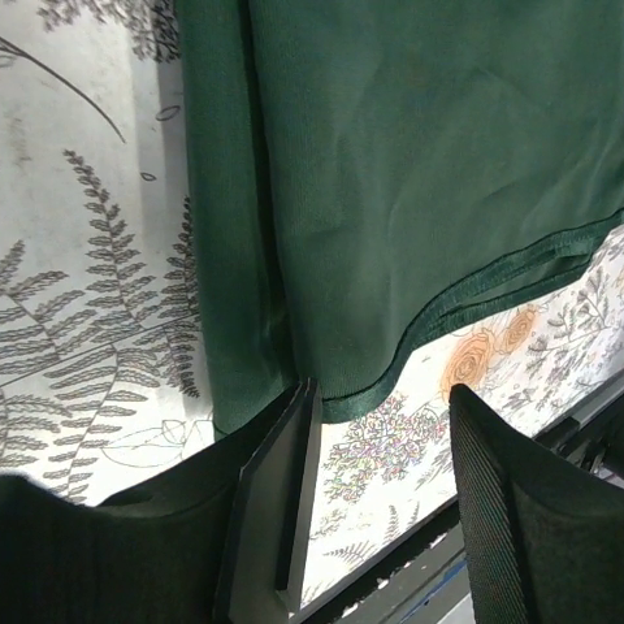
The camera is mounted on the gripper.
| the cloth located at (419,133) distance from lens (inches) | 6.9 |
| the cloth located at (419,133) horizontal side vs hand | right |
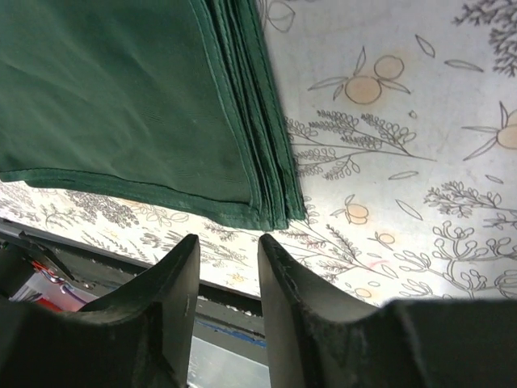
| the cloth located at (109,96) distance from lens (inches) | 6.8 |
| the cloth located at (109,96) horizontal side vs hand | left |
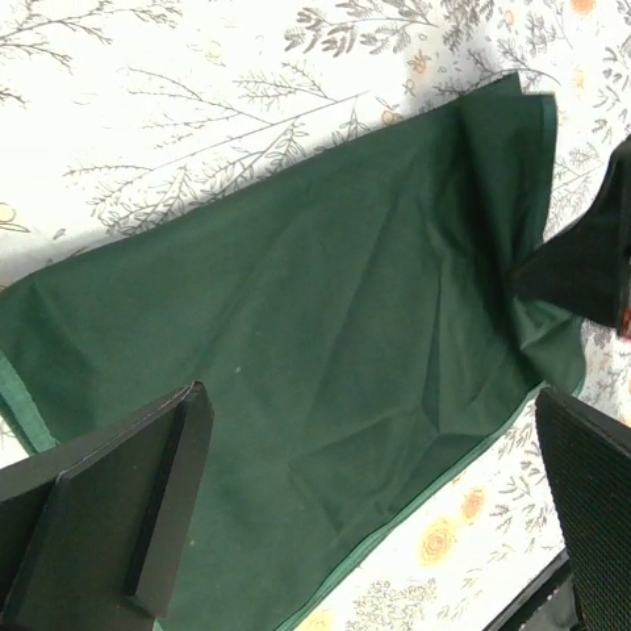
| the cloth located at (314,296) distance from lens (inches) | 12.3 |
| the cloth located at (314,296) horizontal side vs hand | left |
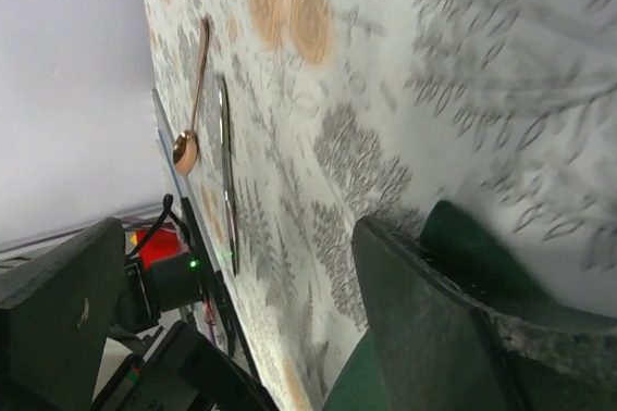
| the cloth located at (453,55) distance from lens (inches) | 3.8 |
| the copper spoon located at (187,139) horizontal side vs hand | left |
